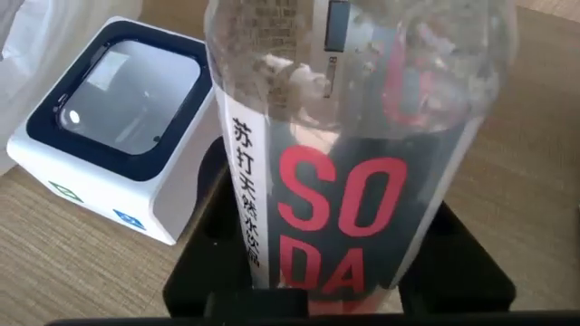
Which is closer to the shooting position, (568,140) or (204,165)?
(204,165)

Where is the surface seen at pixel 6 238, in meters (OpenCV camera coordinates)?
(-0.177, 0.048, 0.183)

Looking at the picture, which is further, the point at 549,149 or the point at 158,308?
the point at 549,149

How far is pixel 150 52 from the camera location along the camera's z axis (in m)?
0.18

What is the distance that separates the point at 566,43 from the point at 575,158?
13.6cm

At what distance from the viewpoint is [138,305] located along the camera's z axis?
16.6 centimetres

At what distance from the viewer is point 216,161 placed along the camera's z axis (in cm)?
18.9

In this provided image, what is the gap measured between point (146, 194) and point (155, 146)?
0.082ft

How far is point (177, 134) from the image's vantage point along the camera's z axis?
0.494 feet

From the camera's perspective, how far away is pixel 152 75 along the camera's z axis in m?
0.17

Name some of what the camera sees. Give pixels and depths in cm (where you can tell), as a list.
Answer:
- scanner [119, 172]: 14.1 cm
- bottle [352, 155]

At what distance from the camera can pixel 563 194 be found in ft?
0.69

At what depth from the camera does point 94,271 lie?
175mm

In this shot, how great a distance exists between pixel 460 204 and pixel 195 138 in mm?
182

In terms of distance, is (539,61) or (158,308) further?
(539,61)

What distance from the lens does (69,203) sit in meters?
0.19

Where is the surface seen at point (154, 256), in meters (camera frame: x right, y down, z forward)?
(-0.082, 0.058, 0.179)

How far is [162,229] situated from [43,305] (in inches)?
3.36
